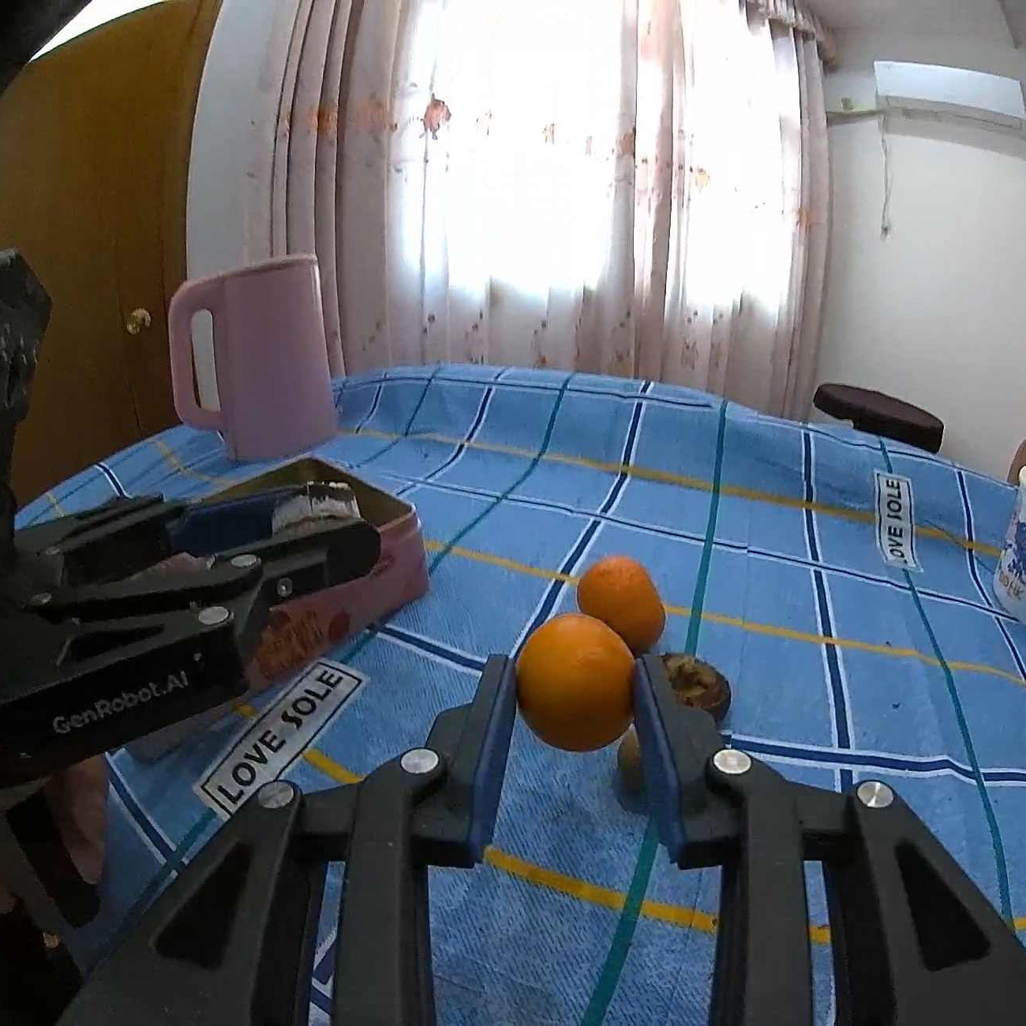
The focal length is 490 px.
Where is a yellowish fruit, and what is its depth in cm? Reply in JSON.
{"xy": [574, 692], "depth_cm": 11.3}
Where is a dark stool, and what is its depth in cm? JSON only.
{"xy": [881, 414], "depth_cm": 158.0}
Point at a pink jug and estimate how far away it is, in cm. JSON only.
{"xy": [272, 376], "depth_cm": 40.8}
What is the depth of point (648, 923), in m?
0.115
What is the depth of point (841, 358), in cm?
205.5
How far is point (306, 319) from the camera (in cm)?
41.1
